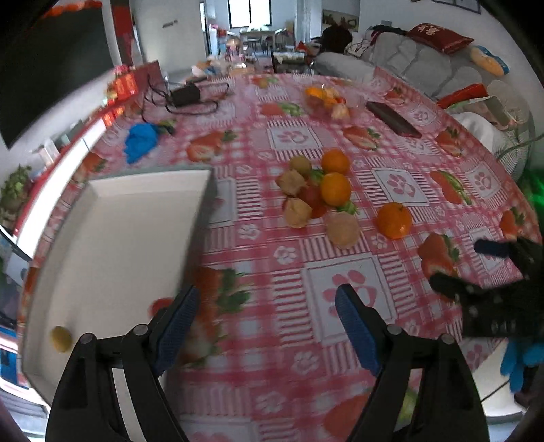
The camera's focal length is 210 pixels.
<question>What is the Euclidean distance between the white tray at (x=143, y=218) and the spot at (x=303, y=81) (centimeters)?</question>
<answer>57.5 centimeters.</answer>
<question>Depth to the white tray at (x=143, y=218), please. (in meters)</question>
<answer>0.210 meters.</answer>
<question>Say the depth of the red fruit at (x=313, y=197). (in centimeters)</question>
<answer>20.0 centimeters.</answer>
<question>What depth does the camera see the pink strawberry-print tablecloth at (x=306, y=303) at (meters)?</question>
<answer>0.158 meters.</answer>
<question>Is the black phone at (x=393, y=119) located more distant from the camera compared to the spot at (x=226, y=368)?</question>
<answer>Yep.</answer>
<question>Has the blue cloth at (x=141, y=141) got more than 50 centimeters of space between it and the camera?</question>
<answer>Nope.</answer>
